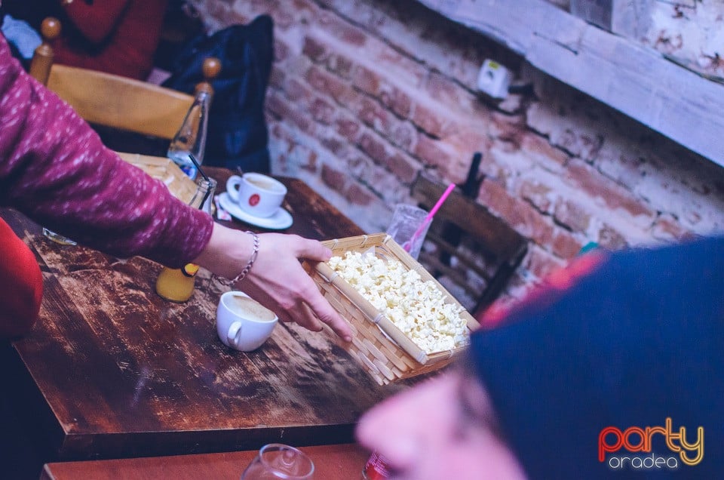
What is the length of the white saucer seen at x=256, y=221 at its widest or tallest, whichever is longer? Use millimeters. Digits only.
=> 129
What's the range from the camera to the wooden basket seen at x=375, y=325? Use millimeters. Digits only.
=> 1266
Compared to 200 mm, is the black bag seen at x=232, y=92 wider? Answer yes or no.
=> yes
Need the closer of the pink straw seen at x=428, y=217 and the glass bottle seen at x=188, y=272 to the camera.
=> glass bottle
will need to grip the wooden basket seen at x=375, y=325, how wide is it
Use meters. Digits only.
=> 0.20
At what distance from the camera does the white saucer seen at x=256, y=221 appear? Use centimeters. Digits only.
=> 169
